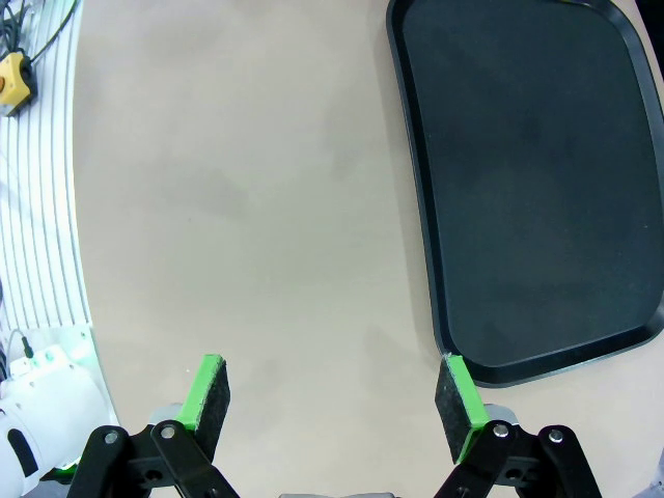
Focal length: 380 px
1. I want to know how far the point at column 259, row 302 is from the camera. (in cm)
28.8 centimeters
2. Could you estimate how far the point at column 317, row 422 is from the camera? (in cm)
29.6 centimeters
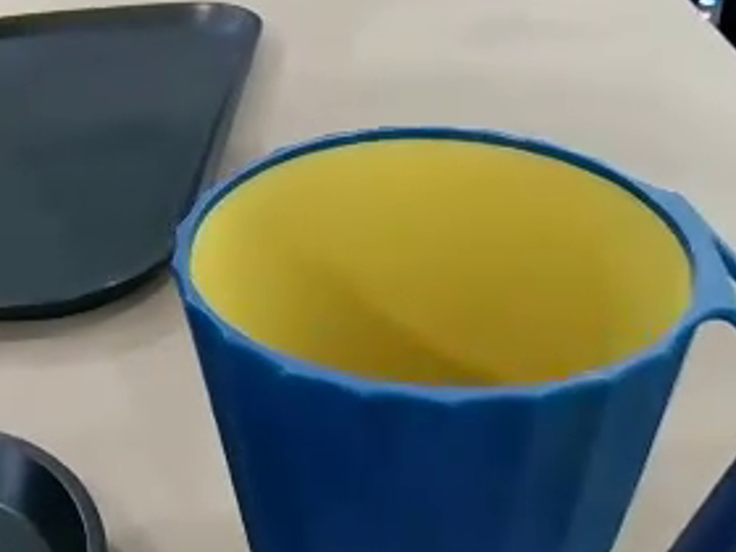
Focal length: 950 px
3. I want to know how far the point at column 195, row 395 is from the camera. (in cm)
29.2 centimeters
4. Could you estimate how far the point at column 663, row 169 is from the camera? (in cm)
43.0 centimeters
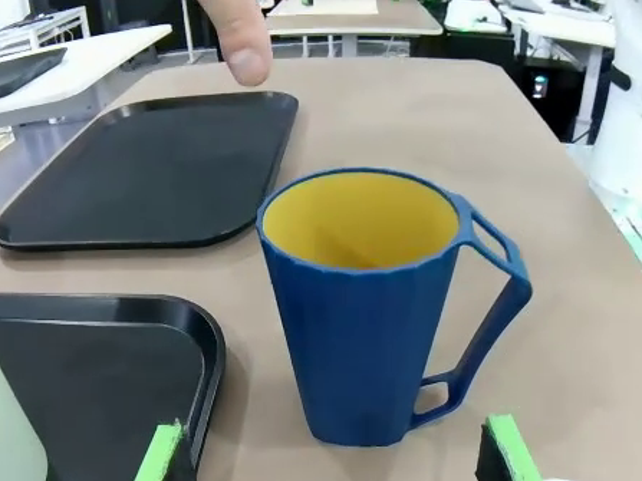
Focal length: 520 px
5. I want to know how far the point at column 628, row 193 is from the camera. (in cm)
67.6 centimeters
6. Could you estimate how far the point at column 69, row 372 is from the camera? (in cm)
28.5 centimeters
